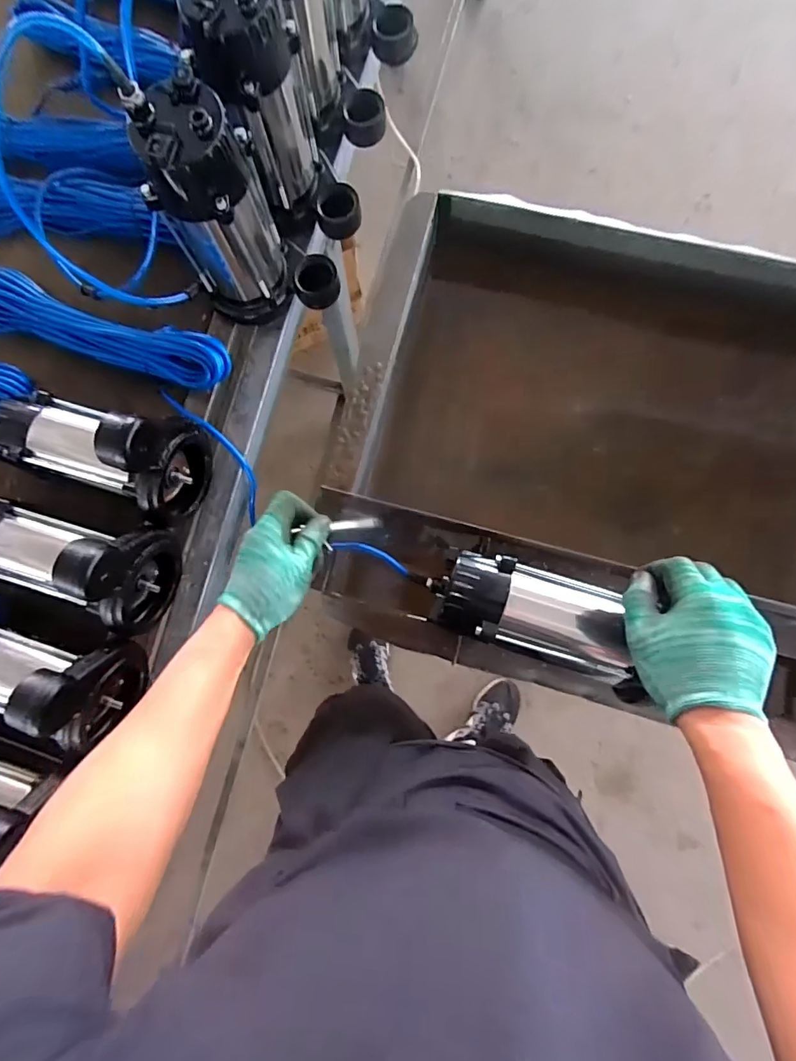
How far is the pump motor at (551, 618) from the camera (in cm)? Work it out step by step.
Opposite edges: (428, 585), (634, 670)
True span ≈ 23.1 cm
Span in pixels = √((634 - 428)² + (670 - 585)²) = 223 px
Focal length ≈ 500 px
Depth = focal length × true span / span in pixels = 500 × 23.1 / 223 = 51.8 cm
